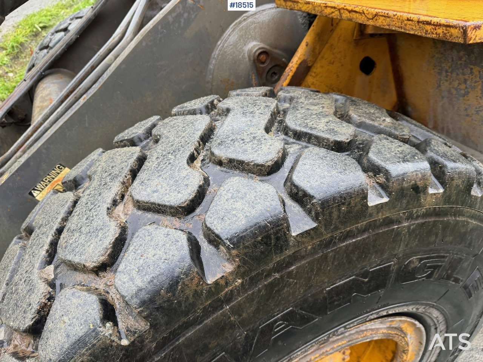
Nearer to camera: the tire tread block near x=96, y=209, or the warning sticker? tire tread block
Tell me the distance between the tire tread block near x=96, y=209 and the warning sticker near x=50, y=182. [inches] 14.9
